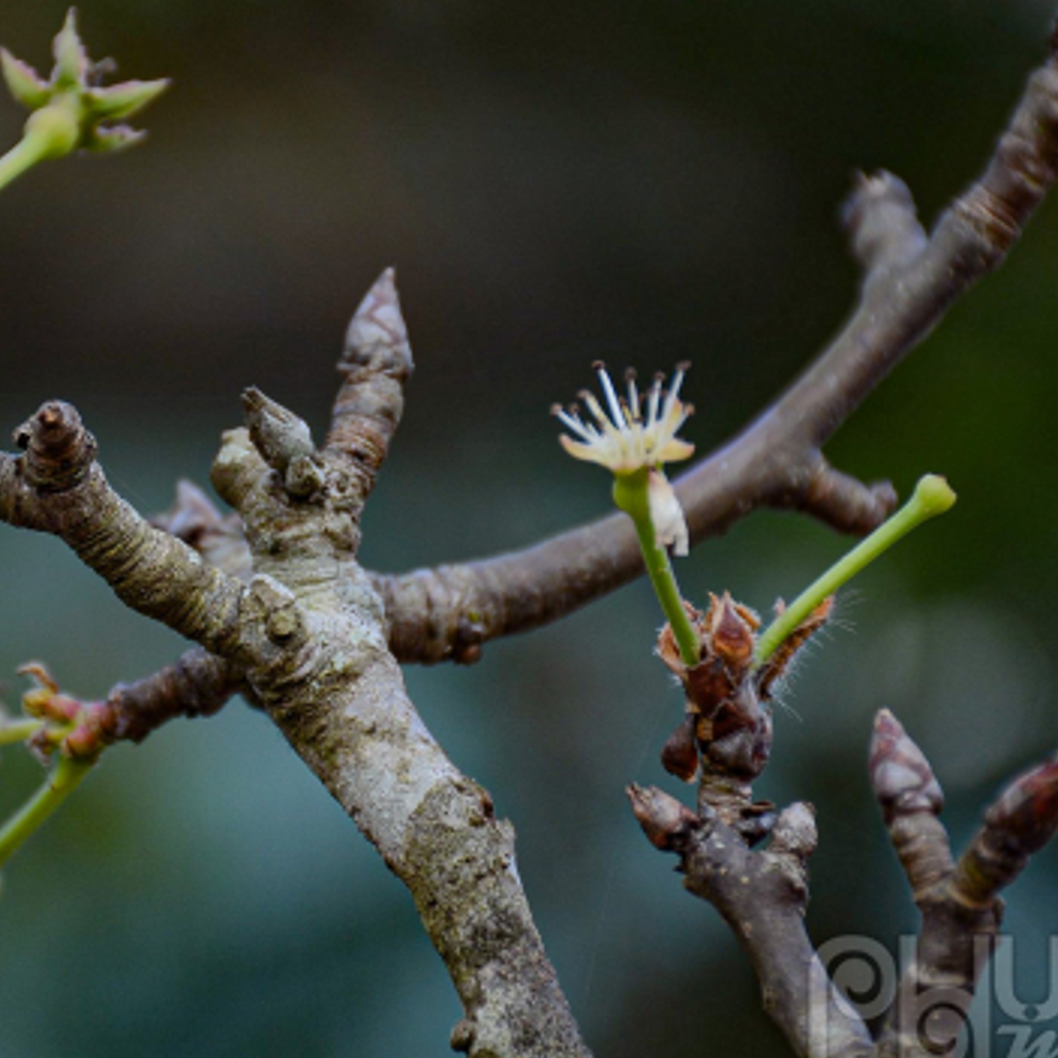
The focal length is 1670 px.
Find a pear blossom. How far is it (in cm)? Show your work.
Position in the image: (635, 443)
Edges: (596, 365), (689, 551)
Apparent span = sqrt((689 - 596)**2 + (551 - 365)**2) = 208 px
Actual span ~ 1.7 cm
Depth = focal length * actual span / apparent span = 1670 * 1.7 / 208 = 13.6 cm
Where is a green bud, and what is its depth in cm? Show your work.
Position in the image: (76, 100)
Edges: (1, 67), (139, 133)
Apparent span = sqrt((139 - 1)**2 + (133 - 67)**2) = 153 px
Actual span ~ 1.5 cm
Depth = focal length * actual span / apparent span = 1670 * 1.5 / 153 = 16.4 cm
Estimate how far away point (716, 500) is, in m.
0.208
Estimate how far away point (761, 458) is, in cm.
20.9
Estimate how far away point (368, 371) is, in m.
0.178
